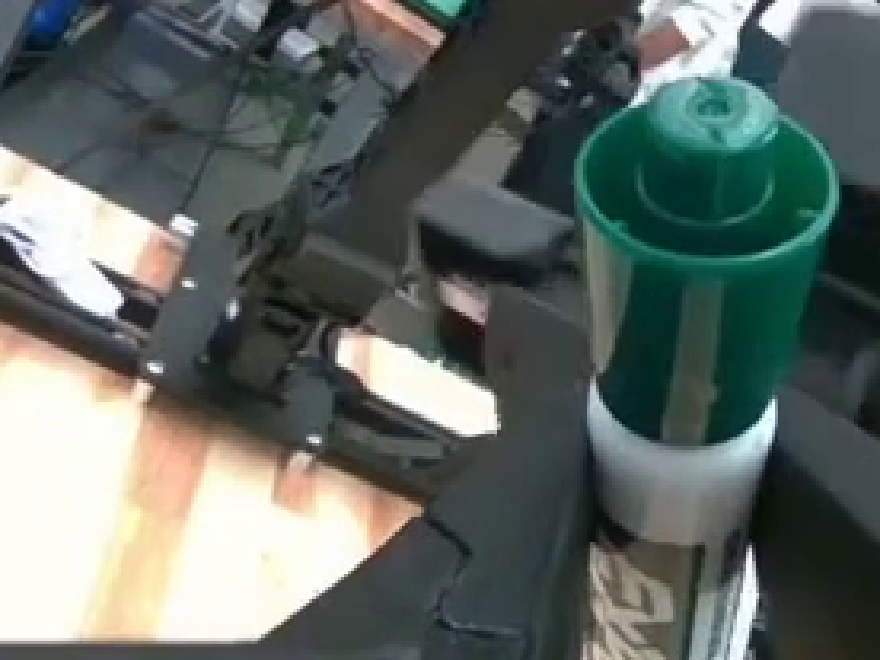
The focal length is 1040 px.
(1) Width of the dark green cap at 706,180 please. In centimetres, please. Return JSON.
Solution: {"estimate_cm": 1.7}
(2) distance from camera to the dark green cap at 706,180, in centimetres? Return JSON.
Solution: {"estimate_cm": 7.2}
